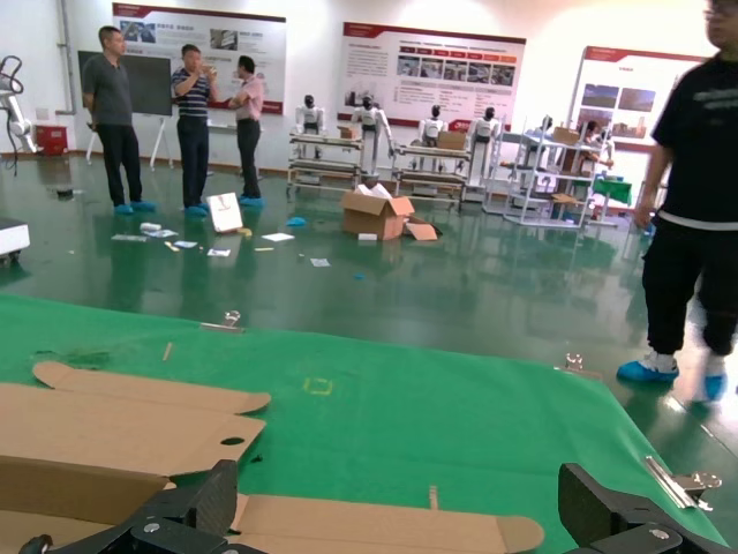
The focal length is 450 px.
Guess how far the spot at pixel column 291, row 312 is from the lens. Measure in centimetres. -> 277.0 cm
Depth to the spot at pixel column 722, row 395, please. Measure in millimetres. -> 2137 mm
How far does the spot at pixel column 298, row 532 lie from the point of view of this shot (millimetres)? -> 399 mm
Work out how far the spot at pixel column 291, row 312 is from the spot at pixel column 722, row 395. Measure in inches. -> 90.1 in
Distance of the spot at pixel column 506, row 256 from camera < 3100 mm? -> no
